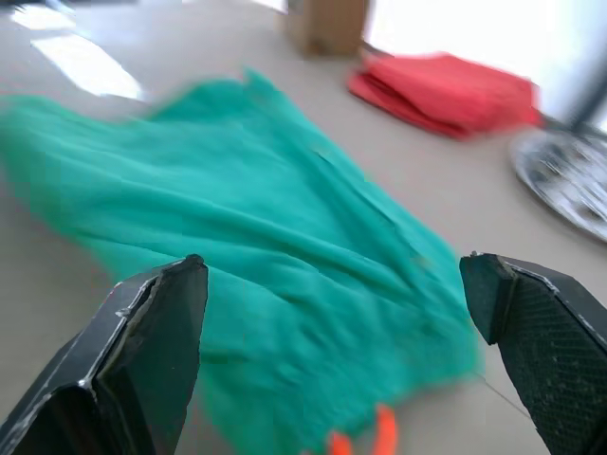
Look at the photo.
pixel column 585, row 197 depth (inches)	13.1
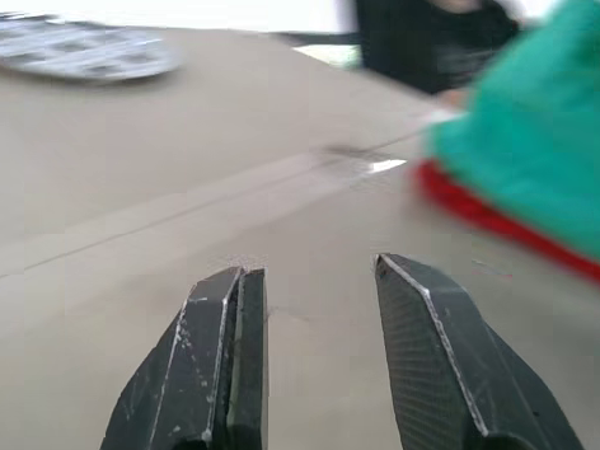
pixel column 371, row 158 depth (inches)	17.5
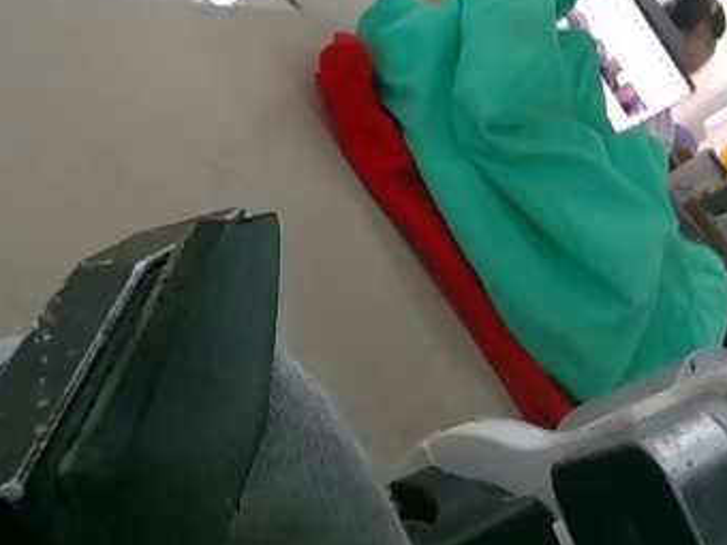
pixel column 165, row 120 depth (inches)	9.4
